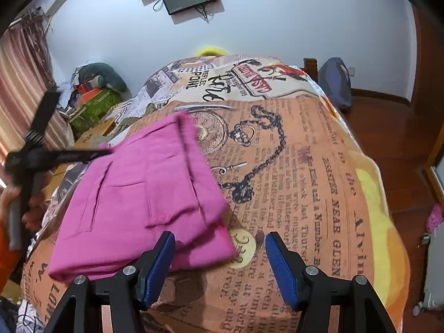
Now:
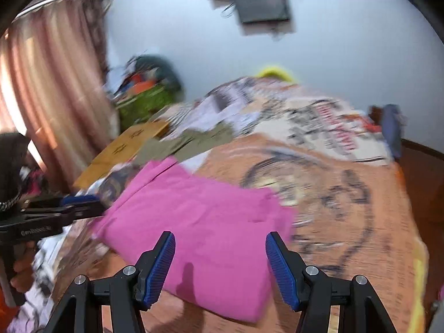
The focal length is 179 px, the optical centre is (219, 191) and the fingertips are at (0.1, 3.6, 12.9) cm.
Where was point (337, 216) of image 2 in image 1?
[243, 143]
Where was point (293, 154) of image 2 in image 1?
[204, 107]
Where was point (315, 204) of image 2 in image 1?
[220, 138]
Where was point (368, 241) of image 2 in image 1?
[280, 156]
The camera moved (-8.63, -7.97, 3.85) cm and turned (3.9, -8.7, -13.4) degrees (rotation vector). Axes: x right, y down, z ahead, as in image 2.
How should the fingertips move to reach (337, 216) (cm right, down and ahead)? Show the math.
Same point in image 1: (243, 143)
Lens distortion: too large to triangulate
Depth ≈ 22.7 cm
Right of the camera ≈ 18.0 cm
Down from the camera ≈ 3.7 cm
From the fingertips = (right, down, depth) - fingertips = (18.0, 3.7, 22.7) - (0.1, 3.6, 12.9) = (17.9, 0.1, 9.8) cm
If I closed now, would that point be between the fingertips? no
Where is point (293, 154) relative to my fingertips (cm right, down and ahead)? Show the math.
Same point in image 1: (204, 107)
Lens distortion: too large to triangulate
Depth ≈ 30.5 cm
Right of the camera ≈ 13.7 cm
Down from the camera ≈ -6.9 cm
From the fingertips = (right, down, depth) - fingertips = (13.7, -6.9, 30.5) - (0.1, 3.6, 12.9) = (13.6, -10.5, 17.6) cm
If I closed now, would that point be between the fingertips? no
